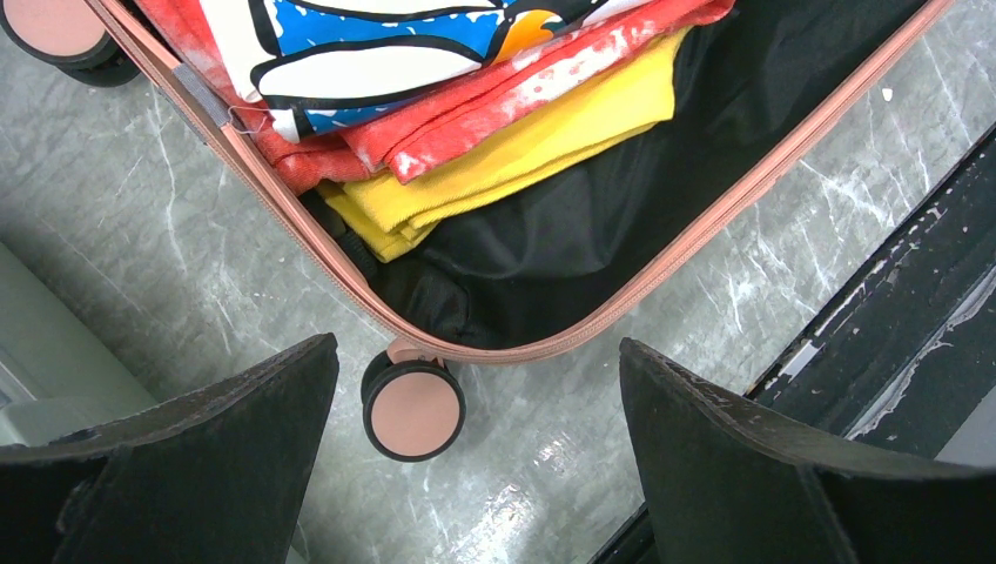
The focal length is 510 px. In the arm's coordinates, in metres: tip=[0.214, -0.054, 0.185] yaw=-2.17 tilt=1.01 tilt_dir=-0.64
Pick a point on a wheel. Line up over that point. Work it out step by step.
Wheel: at (415, 409)
Going straight down, the gripper lands at: (470, 345)
Error right in the picture ≈ -0.027 m
Error up in the picture ≈ -0.033 m
Picture right, in the arm's axes = (cos(yaw), sin(yaw)) = (cos(-2.17), sin(-2.17)) = (-0.564, -0.826)
Picture up, in the arm's axes = (-sin(yaw), cos(yaw)) = (0.826, -0.564)
Move = error right · picture right + error up · picture up = -0.027 · (-0.564, -0.826) + (-0.033) · (0.826, -0.564) = (-0.012, 0.041) m
Target = tip + move = (0.214, -0.054) + (-0.012, 0.041) = (0.202, -0.013) m
Length of the move = √((-0.012)² + 0.041²) = 0.043 m
Lined up before moving (within 0.02 m)? 0.043 ≥ 0.02, so no
